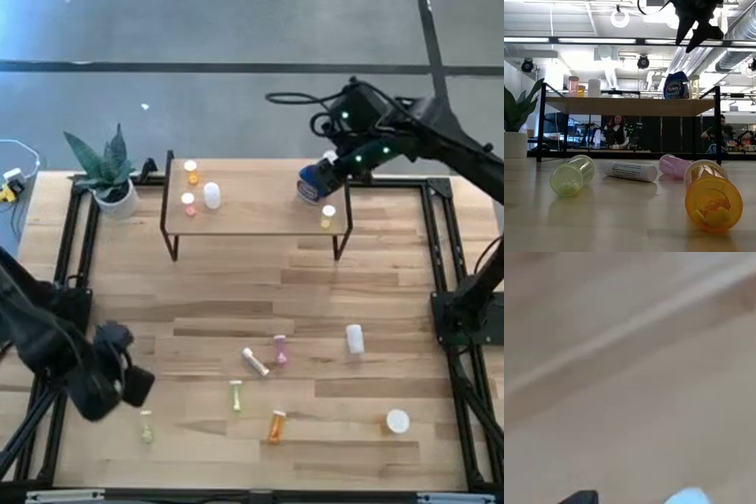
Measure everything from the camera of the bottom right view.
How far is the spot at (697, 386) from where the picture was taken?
That's 236 millimetres.
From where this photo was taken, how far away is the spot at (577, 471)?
It's roughly 231 millimetres from the lens.
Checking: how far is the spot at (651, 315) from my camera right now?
Estimated at 229 millimetres.
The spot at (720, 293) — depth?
It's roughly 233 millimetres from the lens.
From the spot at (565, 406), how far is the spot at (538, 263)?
I'd say 62 millimetres.
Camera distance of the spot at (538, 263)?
218 millimetres, roughly.
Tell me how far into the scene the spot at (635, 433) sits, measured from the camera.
The camera is 234 millimetres from the spot at (635, 433).
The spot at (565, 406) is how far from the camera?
I'd say 227 millimetres.
